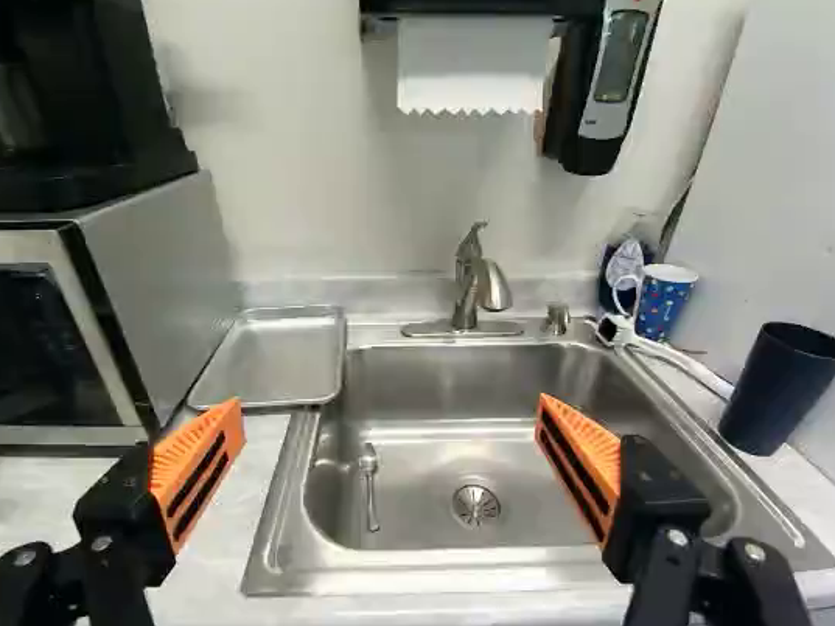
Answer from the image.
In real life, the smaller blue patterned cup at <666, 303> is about 15.0 cm long.
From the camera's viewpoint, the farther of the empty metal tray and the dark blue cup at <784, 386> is the empty metal tray.
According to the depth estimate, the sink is 73.8 cm from the camera.
